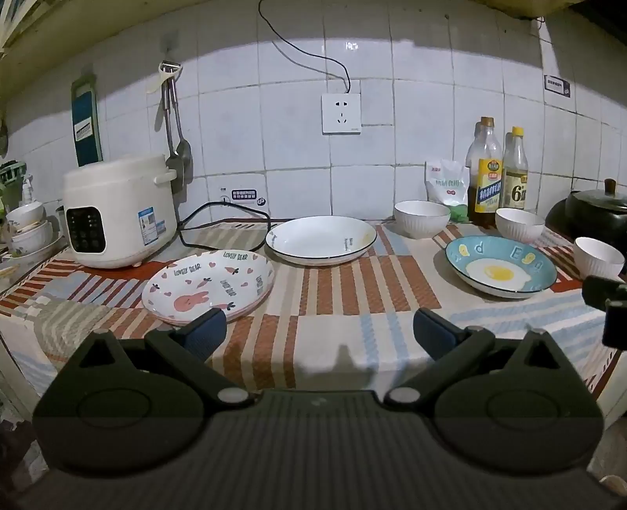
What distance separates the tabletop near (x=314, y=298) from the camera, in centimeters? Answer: About 40.0 cm.
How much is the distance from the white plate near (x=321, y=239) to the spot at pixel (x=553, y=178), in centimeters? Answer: 71.3 cm or so.
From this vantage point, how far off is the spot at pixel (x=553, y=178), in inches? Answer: Estimated at 24.9 in.
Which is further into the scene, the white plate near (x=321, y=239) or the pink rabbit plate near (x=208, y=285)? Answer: The white plate is the more distant one.
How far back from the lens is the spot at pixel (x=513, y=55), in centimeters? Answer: The spot at pixel (x=513, y=55) sits about 51.4 cm away.
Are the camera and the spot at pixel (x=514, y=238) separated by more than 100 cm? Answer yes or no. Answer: no
